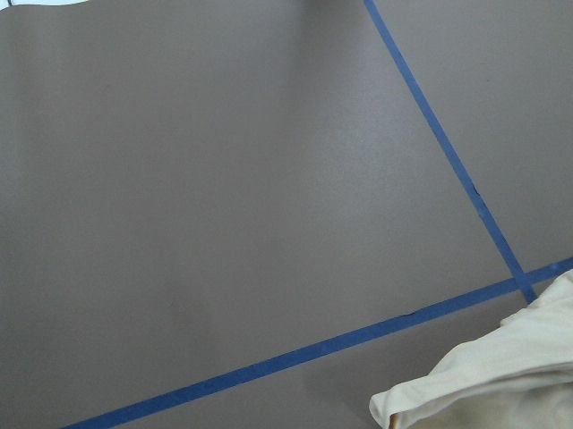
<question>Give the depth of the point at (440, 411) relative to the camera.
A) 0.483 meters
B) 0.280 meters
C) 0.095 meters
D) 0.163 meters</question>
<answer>B)</answer>
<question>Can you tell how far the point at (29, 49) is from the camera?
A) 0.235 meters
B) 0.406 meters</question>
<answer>B)</answer>
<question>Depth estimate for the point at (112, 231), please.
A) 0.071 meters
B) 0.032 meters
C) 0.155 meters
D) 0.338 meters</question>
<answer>D)</answer>
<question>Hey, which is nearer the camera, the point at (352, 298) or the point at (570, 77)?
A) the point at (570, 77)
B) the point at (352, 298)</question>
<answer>B)</answer>
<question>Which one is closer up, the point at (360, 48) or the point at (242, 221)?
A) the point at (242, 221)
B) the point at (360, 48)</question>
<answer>A)</answer>
